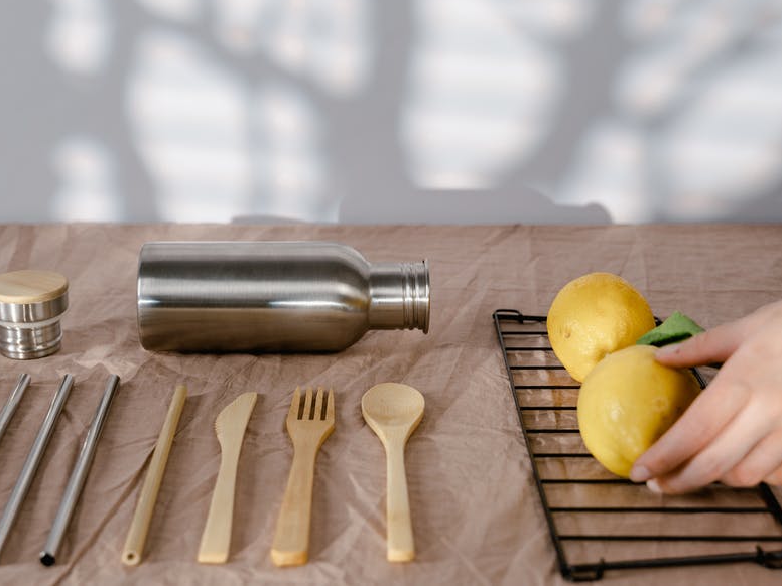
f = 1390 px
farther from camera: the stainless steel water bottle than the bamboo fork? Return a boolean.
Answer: True
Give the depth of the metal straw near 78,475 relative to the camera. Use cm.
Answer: 77.6 centimetres.
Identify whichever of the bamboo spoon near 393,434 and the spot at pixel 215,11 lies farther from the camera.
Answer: The spot at pixel 215,11.
